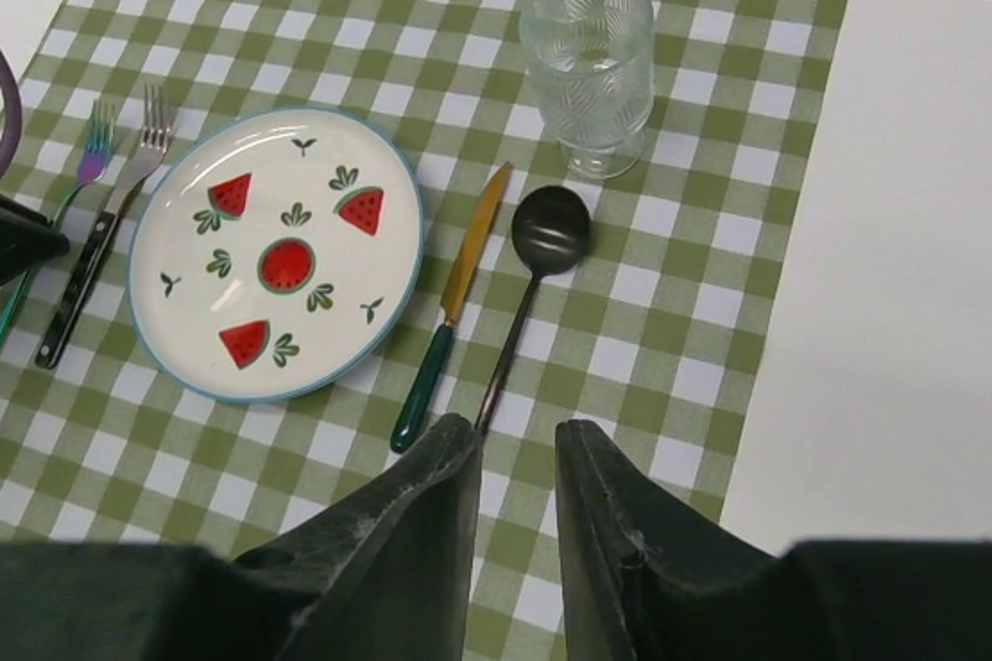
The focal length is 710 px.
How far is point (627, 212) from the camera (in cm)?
43.9
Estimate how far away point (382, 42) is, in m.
0.51
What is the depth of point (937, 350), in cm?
38.7
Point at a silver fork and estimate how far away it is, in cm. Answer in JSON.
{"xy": [156, 137], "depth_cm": 51.6}
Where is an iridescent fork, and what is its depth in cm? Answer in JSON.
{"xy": [99, 128], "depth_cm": 52.8}
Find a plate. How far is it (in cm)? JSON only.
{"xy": [274, 257], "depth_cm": 46.4}
